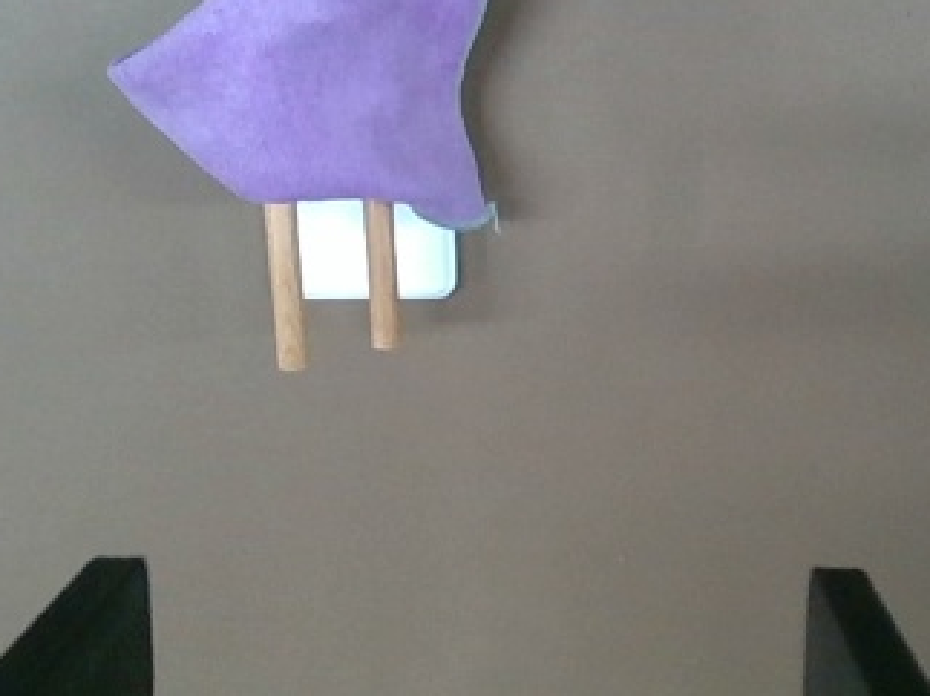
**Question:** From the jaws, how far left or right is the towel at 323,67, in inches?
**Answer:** 3.6 left

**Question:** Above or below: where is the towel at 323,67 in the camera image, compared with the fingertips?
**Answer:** Above

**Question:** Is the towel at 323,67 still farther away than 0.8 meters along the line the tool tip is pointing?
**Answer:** Nope

